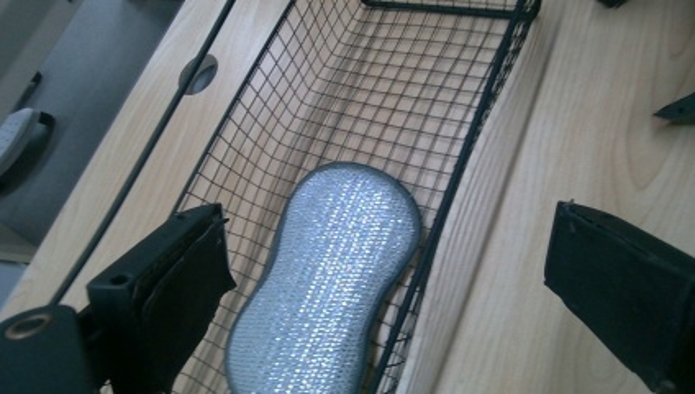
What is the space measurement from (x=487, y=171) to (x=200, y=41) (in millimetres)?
331

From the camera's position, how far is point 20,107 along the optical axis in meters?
1.57

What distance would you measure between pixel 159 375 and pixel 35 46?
1.34m

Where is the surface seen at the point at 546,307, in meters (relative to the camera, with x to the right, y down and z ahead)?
(0.112, 0.062, 0.198)

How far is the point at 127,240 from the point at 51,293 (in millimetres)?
95

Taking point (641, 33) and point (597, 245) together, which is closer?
point (597, 245)

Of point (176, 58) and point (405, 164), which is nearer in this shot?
point (405, 164)

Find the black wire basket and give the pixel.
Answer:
[408, 120]

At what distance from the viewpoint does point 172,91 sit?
0.37 meters

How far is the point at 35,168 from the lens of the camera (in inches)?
54.98

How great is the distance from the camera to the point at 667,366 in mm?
63

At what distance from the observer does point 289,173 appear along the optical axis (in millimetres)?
288

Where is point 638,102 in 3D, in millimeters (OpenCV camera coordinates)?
(179, -58, 217)

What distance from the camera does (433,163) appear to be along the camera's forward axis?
24.9 cm

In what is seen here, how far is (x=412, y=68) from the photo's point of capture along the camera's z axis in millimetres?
281

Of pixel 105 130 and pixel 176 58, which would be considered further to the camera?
pixel 105 130

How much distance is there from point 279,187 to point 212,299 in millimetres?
208

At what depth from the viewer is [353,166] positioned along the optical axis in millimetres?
250
